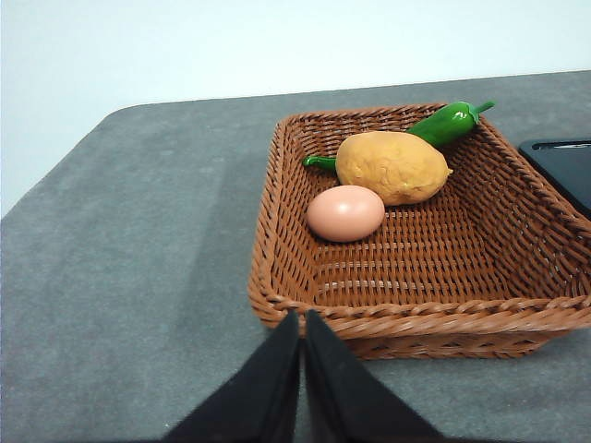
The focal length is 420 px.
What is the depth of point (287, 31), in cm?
64.5
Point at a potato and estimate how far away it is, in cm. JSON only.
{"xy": [391, 165], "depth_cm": 32.9}
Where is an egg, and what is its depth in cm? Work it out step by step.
Position in the image: (346, 211)
Opposite edges: (306, 214), (384, 214)
Span in pixels = 384 - 306 = 78 px
Physical span: about 5.9 cm
Depth = focal length * physical span / span in pixels = 420 * 5.9 / 78 = 31.8 cm
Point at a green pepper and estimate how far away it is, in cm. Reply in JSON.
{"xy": [448, 121], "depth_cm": 37.3}
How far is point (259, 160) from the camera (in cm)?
48.8
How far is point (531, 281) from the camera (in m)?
0.26
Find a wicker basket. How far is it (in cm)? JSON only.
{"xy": [277, 277], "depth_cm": 23.6}
